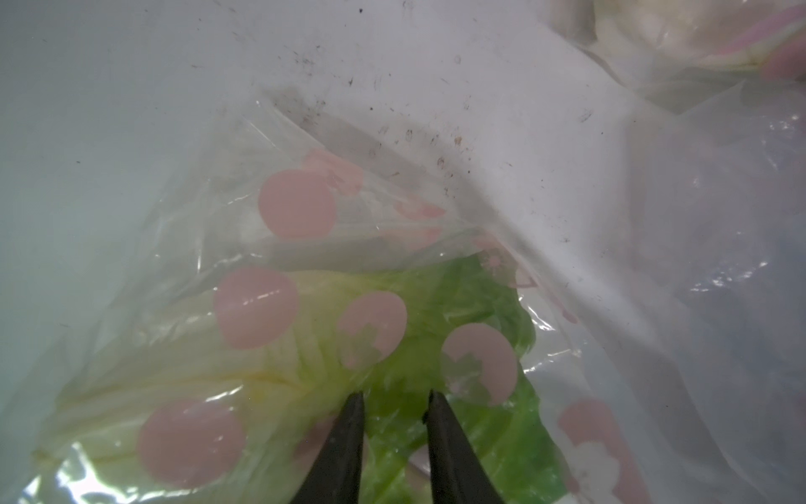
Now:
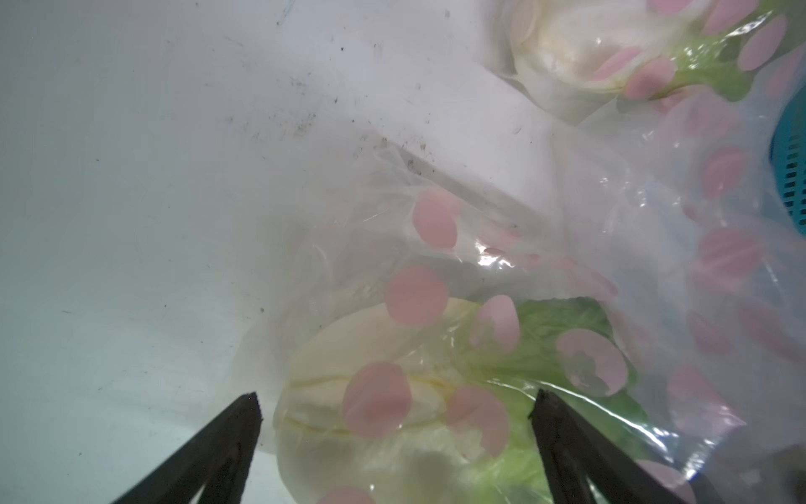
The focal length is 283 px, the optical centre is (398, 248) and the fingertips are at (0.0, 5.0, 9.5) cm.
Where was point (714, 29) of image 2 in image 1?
out of view
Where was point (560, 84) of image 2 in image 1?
[662, 57]
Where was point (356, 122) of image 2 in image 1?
[375, 111]
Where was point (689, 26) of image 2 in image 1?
out of view
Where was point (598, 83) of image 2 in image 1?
[723, 58]
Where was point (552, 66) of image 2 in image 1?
[659, 33]
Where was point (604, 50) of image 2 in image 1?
[749, 11]
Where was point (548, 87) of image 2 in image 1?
[644, 60]
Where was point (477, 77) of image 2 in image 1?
[541, 45]
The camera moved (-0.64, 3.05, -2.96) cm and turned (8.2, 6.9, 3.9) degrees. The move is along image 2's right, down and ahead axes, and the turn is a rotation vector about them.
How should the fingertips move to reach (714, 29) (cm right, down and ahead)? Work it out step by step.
Match in image 1: out of view, so can't triangulate
Depth by eye ≈ 15.5 cm
Right of the camera ≈ 17.4 cm
Down from the camera ≈ -11.2 cm
From the fingertips = (right, down, depth) − fingertips = (17.4, -11.2, 15.5) − (0.0, 5.0, 9.5) = (17.4, -16.2, 6.0) cm
Would closing now pinch that exact spot? no
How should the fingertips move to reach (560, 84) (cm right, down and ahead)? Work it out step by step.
Match in image 1: (662, 57)
Lens distortion: small, but non-square pixels can throw off triangulation
Depth by eye ≈ 18.3 cm
Right of the camera ≈ 10.5 cm
Down from the camera ≈ -9.9 cm
From the fingertips = (right, down, depth) − fingertips = (10.5, -9.9, 18.3) − (0.0, 5.0, 9.5) = (10.5, -14.9, 8.8) cm
Would closing now pinch that exact spot? no
